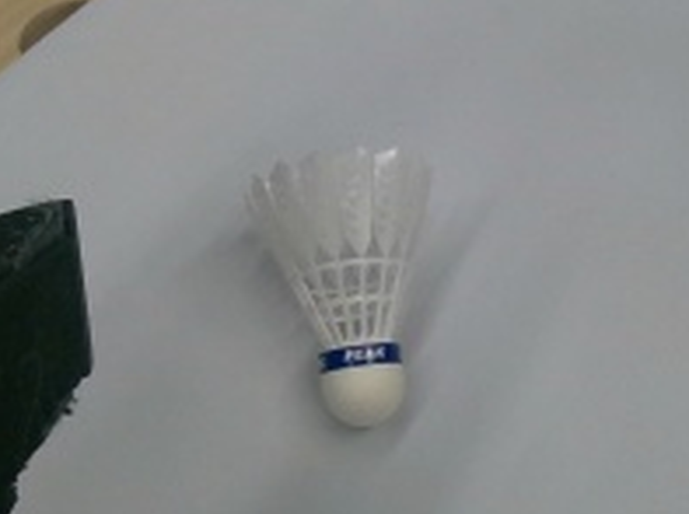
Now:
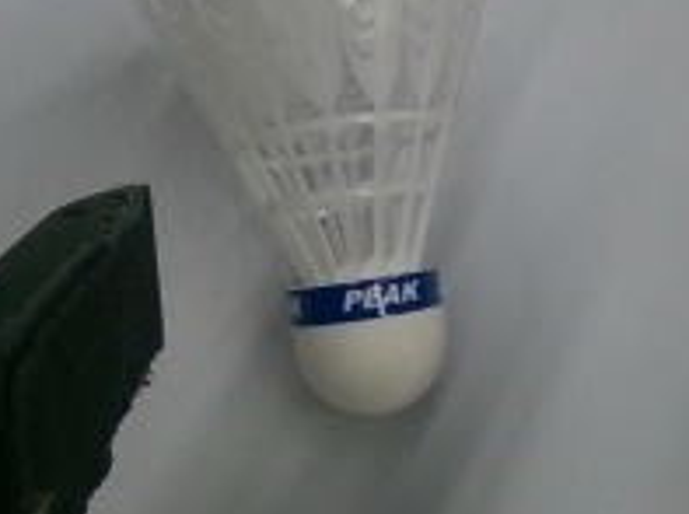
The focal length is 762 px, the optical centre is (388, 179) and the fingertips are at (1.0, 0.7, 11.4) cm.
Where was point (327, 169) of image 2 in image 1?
[336, 289]
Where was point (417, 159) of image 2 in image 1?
[383, 283]
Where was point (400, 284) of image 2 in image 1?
[374, 349]
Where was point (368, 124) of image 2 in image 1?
[357, 264]
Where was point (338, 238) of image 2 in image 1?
[343, 325]
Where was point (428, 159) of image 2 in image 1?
[390, 283]
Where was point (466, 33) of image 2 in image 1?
[411, 219]
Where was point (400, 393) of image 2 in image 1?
[377, 412]
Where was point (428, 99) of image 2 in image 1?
[388, 252]
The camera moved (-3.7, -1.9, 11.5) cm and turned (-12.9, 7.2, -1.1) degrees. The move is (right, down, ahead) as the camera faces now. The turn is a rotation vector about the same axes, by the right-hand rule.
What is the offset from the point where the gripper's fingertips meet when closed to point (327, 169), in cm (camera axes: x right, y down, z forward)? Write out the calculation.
Same point in image 1: (336, 289)
Lens distortion: small
With the camera's turn undone = (336, 289) rotated by (12.9, -7.2, 1.1) degrees = (238, 115)
Parallax in x = 238 - 327 = -89 px
Pixels from centre = 238 - 388 = -150 px
Depth = (focal length * move right - pixels from centre * move ahead) / parallax = (762 * (-3.7) - (-150) * 11.5) / (-89) = (-2819.4 - (-1725)) / (-89) = -1094.4 / (-89) = 12.3 cm
Right of the camera = (x - centre x) * depth / focal length = (327 - 388) * 12.3 / 762 = -1.0 cm
Down from the camera = (y - centre y) * depth / focal length = (169 - 179) * 12.3 / 762 = -0.2 cm
Offset = (right, down, depth) - fingertips = (-1.0, -0.2, 12.3) - (1.0, 0.7, 11.4) = (-2.0, -0.9, 0.9) cm
Would the fingertips close on that exact spot? maybe
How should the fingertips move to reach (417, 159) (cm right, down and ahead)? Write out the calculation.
Same point in image 1: (383, 283)
Lens distortion: small
With the camera's turn undone = (383, 283) rotated by (12.9, -7.2, 1.1) degrees = (286, 110)
Parallax in x = 286 - 417 = -131 px
Pixels from centre = 286 - 388 = -102 px
Depth = (focal length * move right - pixels from centre * move ahead) / parallax = (762 * (-3.7) - (-102) * 11.5) / (-131) = (-2819.4 - (-1173)) / (-131) = -1646.4 / (-131) = 12.6 cm
Right of the camera = (x - centre x) * depth / focal length = (417 - 388) * 12.6 / 762 = 0.5 cm
Down from the camera = (y - centre y) * depth / focal length = (159 - 179) * 12.6 / 762 = -0.3 cm
Offset = (right, down, depth) - fingertips = (0.5, -0.3, 12.6) - (1.0, 0.7, 11.4) = (-0.5, -1.0, 1.2) cm
Would the fingertips close on that exact spot? no
